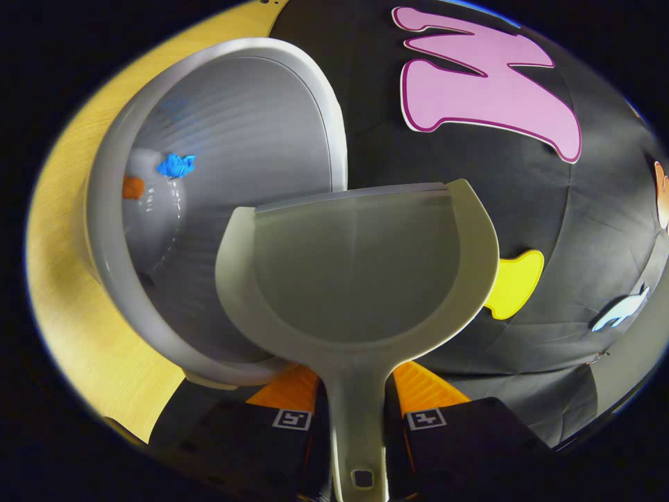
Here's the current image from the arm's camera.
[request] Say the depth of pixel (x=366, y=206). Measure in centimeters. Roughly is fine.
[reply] 17 centimeters.
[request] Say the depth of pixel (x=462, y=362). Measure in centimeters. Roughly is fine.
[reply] 53 centimeters.
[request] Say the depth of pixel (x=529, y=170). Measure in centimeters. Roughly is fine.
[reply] 25 centimeters.
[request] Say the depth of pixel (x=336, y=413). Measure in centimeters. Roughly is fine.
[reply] 8 centimeters.
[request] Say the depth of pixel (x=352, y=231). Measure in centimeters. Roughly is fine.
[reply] 17 centimeters.
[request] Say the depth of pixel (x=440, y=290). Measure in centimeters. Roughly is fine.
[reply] 14 centimeters.
